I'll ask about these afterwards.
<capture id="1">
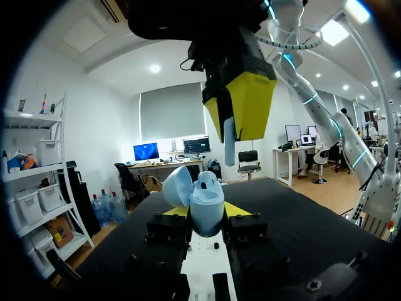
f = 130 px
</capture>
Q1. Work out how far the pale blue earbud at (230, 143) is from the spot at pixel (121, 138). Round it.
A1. Straight line: 3.1 meters.

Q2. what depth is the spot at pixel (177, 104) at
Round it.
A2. It's roughly 2.8 meters from the lens.

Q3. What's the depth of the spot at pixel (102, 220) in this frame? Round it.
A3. Around 1.3 meters.

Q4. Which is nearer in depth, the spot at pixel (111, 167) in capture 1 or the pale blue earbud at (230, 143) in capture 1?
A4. It looks like the pale blue earbud at (230, 143) in capture 1 is nearer.

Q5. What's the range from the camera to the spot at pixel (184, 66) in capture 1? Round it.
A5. Somewhere near 2.1 meters.

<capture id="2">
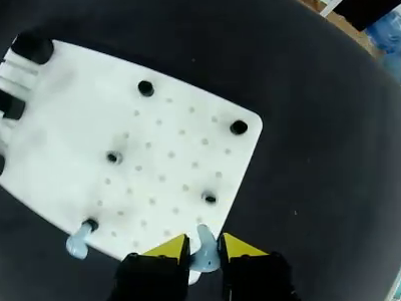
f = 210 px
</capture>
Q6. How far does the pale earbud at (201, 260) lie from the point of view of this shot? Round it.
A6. 0.1 meters.

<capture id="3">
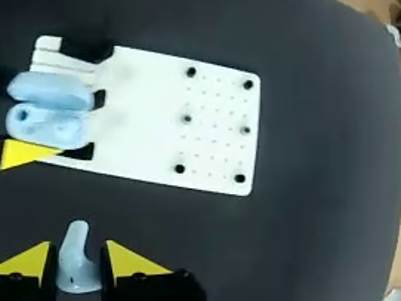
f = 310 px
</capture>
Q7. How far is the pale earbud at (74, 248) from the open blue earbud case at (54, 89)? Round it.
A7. Estimated: 0.1 meters.

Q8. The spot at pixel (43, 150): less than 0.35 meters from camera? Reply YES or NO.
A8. YES

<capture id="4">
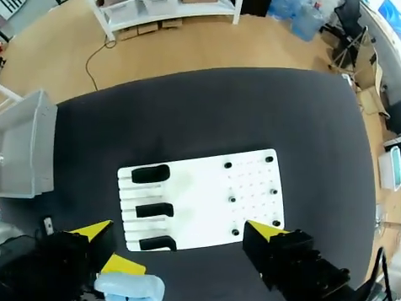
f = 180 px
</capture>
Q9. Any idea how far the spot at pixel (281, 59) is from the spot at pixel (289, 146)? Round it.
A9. It's about 1.3 meters.

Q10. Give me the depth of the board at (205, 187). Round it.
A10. It's roughly 0.3 meters from the lens.

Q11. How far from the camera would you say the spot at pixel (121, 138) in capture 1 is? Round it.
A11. Depth: 2.5 meters.

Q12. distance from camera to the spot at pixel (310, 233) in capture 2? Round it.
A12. Looks like 0.2 meters.

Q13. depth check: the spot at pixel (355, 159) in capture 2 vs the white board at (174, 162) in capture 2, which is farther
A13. That would be the spot at pixel (355, 159) in capture 2.

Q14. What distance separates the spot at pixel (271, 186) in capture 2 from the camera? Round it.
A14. It's 0.2 meters away.

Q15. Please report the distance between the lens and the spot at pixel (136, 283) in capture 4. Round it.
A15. The depth is 0.1 meters.

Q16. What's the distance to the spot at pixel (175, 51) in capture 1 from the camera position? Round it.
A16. Somewhere near 1.6 meters.

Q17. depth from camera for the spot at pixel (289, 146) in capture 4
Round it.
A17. 0.3 meters, roughly.

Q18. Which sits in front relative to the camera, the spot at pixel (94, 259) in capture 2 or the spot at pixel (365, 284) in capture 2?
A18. The spot at pixel (94, 259) in capture 2.

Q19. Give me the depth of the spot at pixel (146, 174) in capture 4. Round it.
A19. 0.3 meters, roughly.

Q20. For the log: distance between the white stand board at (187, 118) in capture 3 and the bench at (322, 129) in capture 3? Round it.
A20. ~0.2 meters

